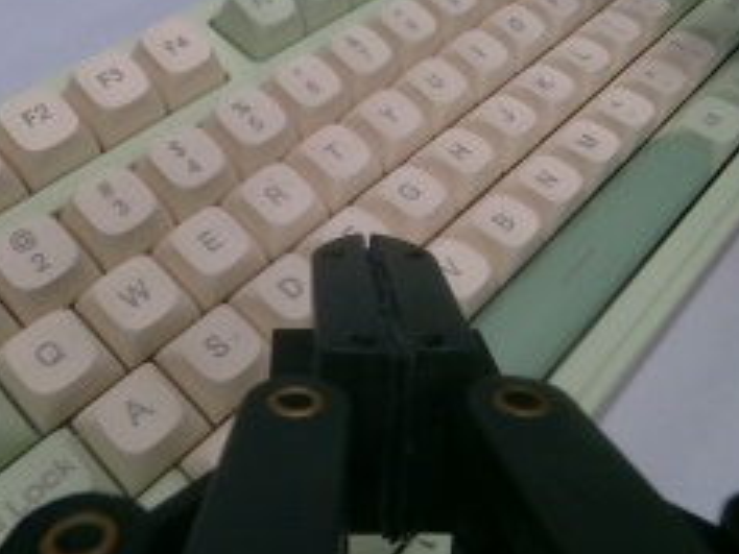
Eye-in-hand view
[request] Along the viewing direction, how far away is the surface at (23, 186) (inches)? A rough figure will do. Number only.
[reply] 5
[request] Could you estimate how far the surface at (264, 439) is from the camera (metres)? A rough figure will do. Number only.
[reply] 0.06
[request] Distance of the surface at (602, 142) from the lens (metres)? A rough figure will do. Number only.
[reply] 0.18
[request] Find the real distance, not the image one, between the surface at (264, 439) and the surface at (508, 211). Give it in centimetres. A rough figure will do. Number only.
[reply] 11
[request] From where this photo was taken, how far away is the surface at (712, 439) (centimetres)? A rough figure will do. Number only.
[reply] 17
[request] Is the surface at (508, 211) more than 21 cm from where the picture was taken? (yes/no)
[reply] no
